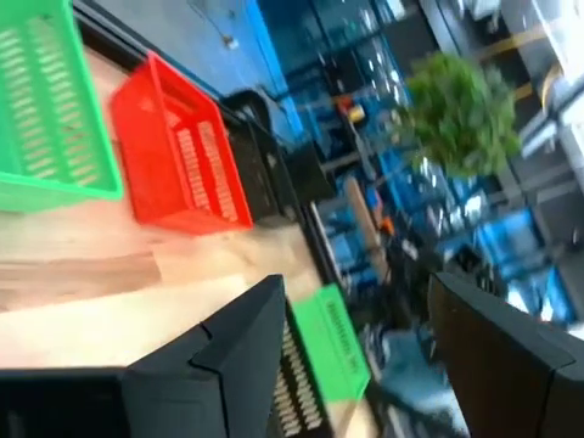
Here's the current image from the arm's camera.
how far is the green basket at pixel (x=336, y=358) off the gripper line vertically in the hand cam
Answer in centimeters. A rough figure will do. Down: 29cm
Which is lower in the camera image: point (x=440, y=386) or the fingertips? Point (x=440, y=386)
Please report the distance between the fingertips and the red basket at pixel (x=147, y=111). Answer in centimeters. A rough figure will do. Approx. 29cm
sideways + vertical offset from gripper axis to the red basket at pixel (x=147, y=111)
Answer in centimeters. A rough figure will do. Left: 15cm; up: 3cm
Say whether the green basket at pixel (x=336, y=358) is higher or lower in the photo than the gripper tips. Lower
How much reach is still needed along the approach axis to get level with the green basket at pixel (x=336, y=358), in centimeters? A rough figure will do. Approx. 33cm
